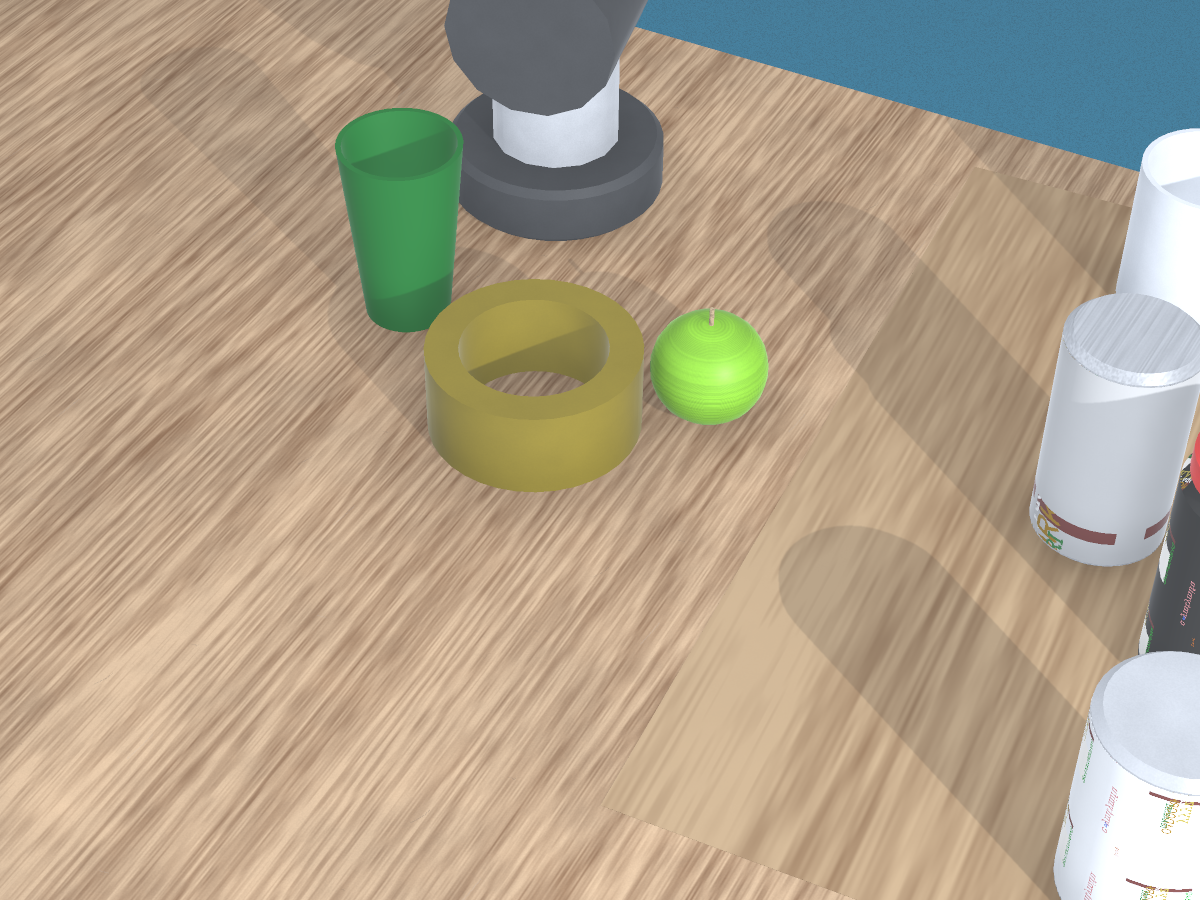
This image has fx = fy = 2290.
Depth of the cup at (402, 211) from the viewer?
approximately 117 cm

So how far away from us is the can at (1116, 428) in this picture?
approximately 104 cm

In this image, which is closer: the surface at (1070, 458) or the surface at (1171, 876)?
the surface at (1171, 876)

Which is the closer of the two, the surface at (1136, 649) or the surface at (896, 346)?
the surface at (1136, 649)

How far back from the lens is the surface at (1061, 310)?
approximately 125 cm

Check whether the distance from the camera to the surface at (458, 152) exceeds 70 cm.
yes

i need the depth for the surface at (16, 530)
approximately 112 cm

